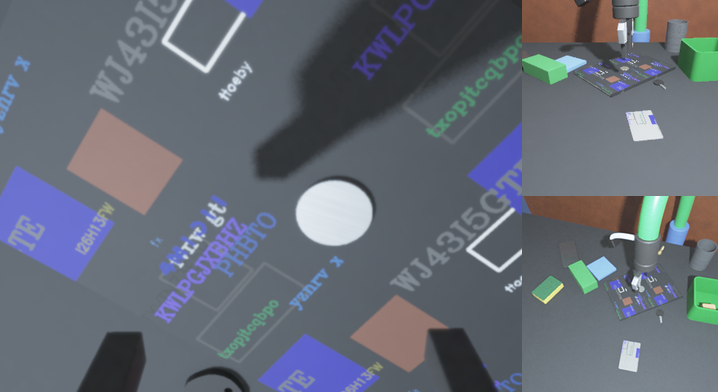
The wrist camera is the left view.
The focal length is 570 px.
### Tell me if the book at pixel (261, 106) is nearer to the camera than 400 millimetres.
yep

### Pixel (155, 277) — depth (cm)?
roughly 21.5 centimetres

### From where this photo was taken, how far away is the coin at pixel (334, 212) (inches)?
roughly 7.6 inches

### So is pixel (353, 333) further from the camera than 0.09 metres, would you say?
yep

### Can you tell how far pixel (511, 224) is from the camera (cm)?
roughly 19.1 centimetres

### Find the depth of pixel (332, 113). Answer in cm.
roughly 17.7 centimetres

